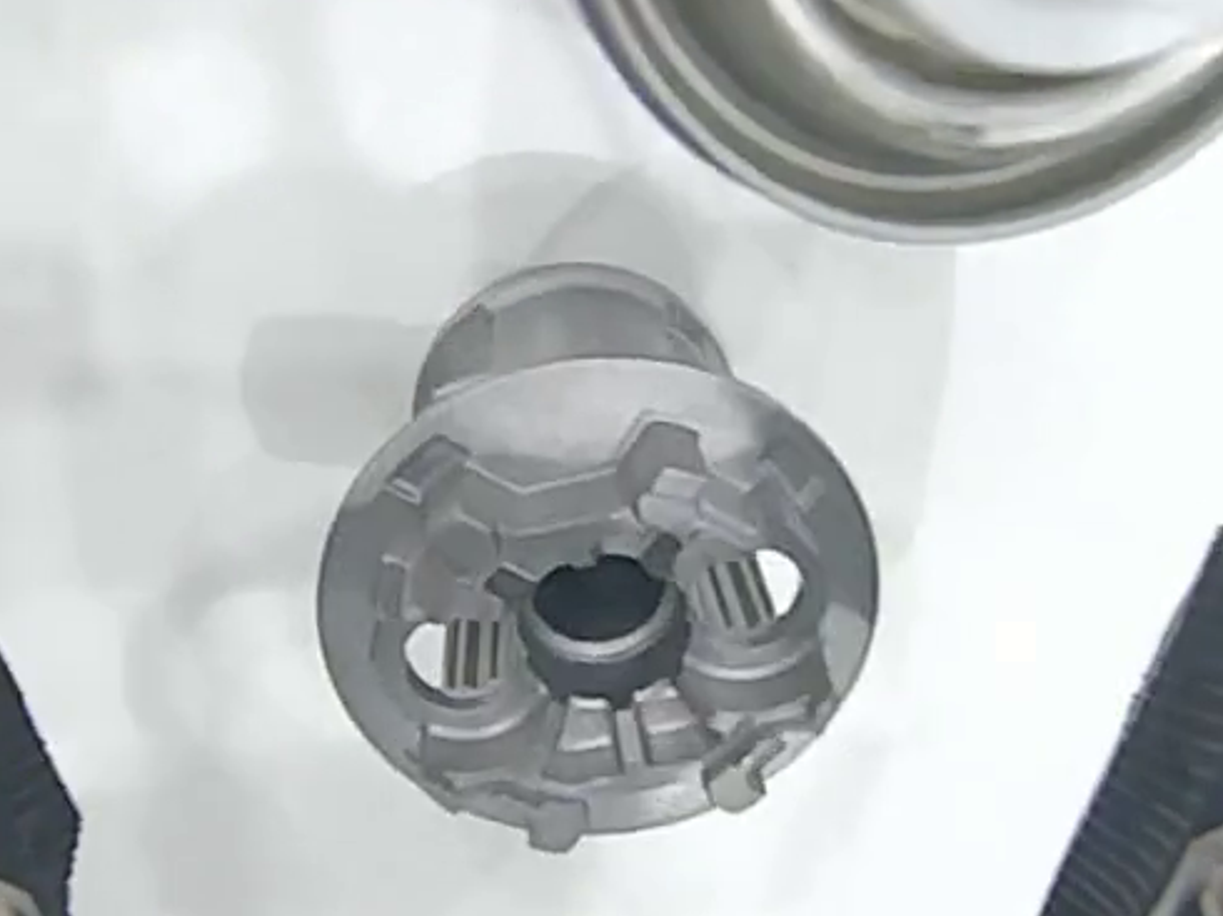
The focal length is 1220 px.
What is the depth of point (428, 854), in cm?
21.0
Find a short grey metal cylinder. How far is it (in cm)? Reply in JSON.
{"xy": [647, 680], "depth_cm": 12.8}
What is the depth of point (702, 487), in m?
0.114
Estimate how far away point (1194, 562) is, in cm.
19.2
